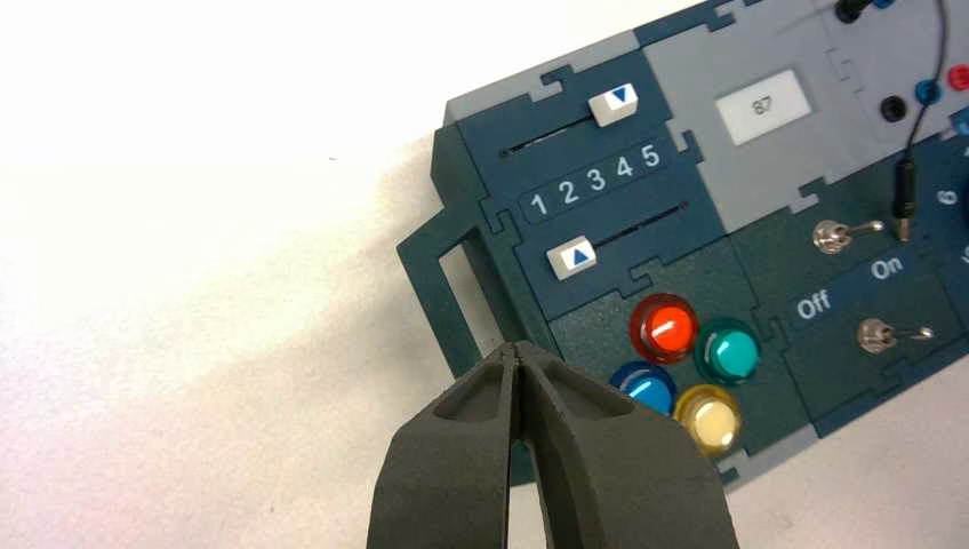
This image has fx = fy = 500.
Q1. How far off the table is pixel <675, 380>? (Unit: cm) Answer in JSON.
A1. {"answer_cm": 8.7}

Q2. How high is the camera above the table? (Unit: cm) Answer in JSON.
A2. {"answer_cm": 30.6}

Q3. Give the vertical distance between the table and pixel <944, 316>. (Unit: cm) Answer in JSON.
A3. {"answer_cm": 8.7}

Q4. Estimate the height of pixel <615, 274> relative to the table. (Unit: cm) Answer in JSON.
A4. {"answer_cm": 8.8}

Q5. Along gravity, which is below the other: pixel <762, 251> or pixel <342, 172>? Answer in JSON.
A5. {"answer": "pixel <342, 172>"}

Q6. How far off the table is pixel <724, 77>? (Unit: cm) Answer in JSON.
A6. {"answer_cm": 8.6}

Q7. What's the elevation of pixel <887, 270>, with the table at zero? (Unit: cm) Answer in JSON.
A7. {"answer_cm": 8.7}

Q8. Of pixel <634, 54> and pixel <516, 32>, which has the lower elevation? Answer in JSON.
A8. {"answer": "pixel <516, 32>"}

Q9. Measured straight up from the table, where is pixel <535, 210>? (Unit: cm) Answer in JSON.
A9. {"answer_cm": 8.8}

